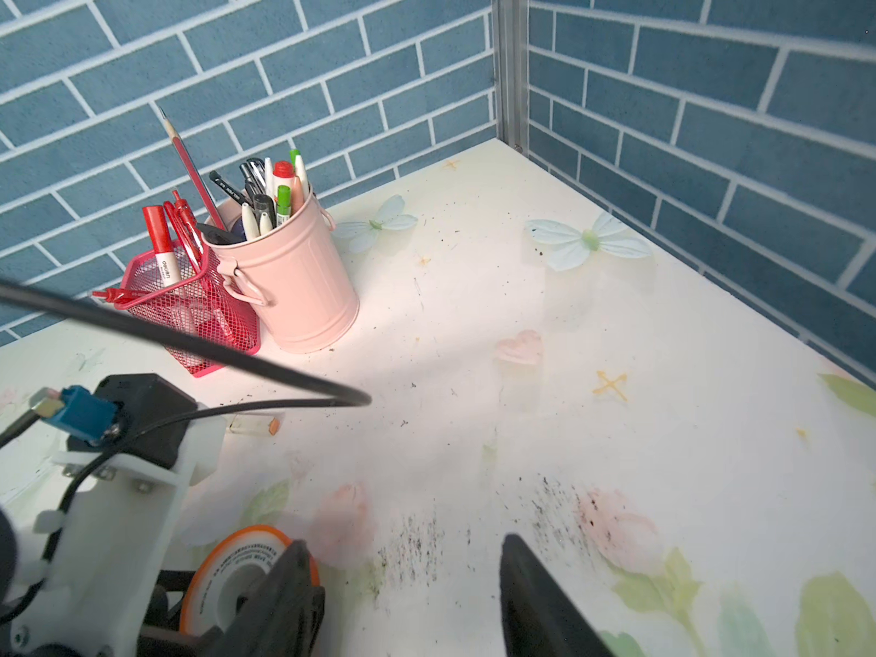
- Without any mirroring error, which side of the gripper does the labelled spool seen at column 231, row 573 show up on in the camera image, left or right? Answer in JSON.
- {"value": "left"}
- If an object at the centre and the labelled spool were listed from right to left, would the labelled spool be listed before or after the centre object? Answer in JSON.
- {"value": "after"}
